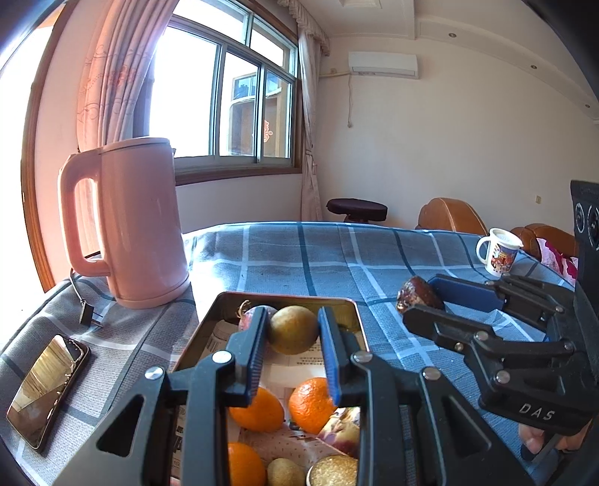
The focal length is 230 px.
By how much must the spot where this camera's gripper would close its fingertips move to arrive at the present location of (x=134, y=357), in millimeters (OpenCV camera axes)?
(-162, 70, 46)

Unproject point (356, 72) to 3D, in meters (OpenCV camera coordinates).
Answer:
(0.733, -2.126, 1.939)

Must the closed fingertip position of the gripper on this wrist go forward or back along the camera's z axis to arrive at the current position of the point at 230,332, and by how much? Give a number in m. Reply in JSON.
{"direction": "forward", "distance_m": 0.110}

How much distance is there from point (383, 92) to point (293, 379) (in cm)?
279.0

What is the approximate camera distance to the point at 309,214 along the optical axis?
251.6 cm

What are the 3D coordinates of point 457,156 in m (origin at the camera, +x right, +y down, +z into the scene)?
(1.771, -1.072, 1.821)

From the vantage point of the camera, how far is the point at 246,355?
81mm

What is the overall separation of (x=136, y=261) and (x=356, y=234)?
1.287ft

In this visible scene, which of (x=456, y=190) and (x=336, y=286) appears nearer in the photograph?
(x=336, y=286)

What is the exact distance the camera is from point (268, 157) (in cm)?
189.7

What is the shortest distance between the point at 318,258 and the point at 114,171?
1.143 ft

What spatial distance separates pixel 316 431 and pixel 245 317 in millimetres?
118

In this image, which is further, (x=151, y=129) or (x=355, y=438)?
(x=151, y=129)

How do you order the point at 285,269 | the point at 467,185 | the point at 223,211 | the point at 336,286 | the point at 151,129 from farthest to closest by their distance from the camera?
the point at 467,185 > the point at 223,211 > the point at 151,129 > the point at 285,269 > the point at 336,286

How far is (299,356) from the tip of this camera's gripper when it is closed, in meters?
0.110

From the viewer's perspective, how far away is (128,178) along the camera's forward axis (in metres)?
0.218

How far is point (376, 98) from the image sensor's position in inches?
78.33

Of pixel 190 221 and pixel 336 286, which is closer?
pixel 336 286

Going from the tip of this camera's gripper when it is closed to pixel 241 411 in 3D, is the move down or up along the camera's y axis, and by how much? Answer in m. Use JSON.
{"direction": "down", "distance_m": 0.072}

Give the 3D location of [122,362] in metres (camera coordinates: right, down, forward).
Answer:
(-0.177, 0.111, 0.169)

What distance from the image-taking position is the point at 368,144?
2.238m

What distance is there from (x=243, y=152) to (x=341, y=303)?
1.725m

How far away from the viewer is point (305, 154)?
230.9 cm

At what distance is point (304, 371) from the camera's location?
200 mm

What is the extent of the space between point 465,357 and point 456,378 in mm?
145

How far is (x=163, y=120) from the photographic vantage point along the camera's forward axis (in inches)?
36.47

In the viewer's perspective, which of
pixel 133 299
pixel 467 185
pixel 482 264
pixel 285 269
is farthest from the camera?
pixel 467 185
